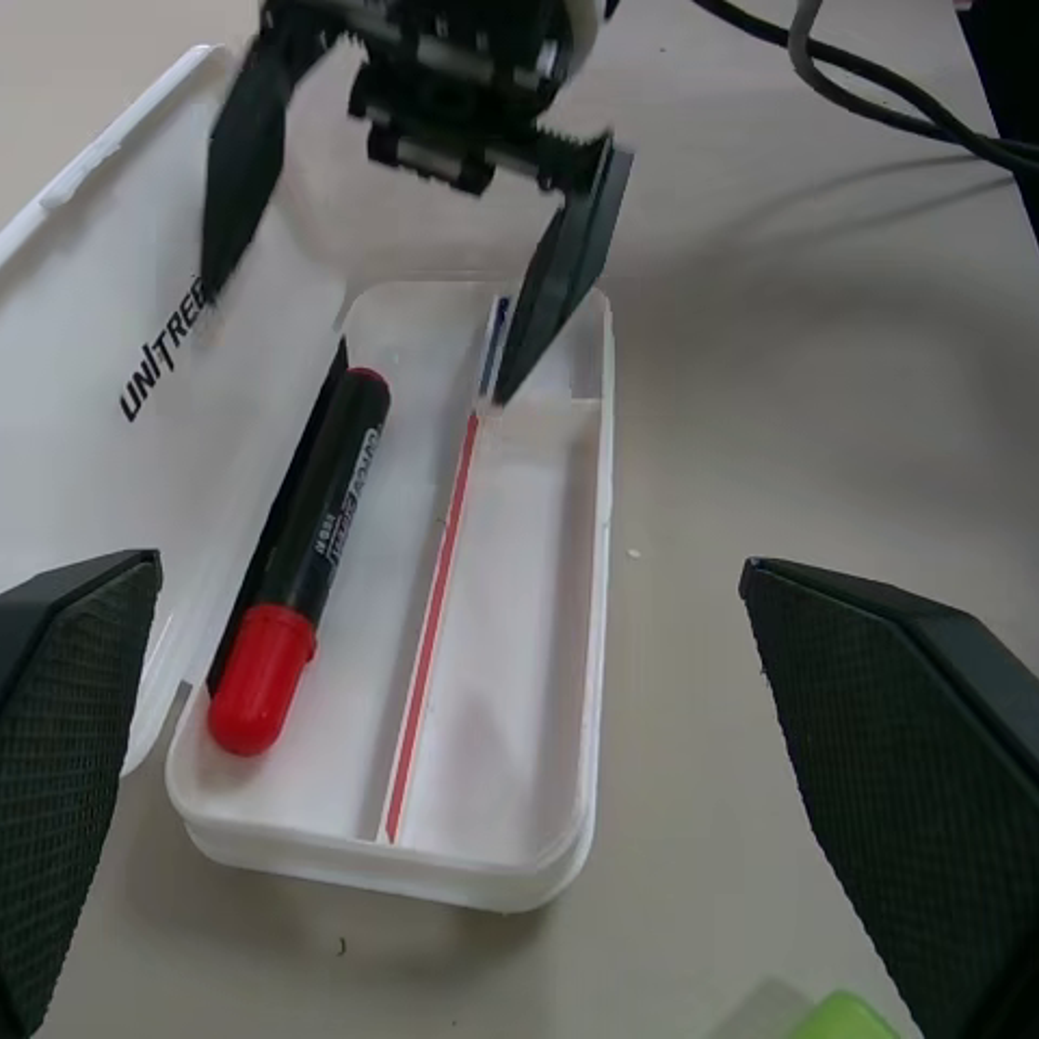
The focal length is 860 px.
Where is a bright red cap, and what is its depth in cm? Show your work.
Position in the image: (275, 643)
Edge pixels: (232, 752), (289, 610)
Size in the image = sqrt((289 - 232)**2 + (752 - 610)**2) = 153 px
True size ~ 3.5 cm
Distance from the camera = focal length * true size / size in the image = 860 * 3.5 / 153 = 19.7 cm
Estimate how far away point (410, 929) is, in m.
0.17
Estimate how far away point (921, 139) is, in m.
0.34
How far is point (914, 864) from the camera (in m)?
0.07
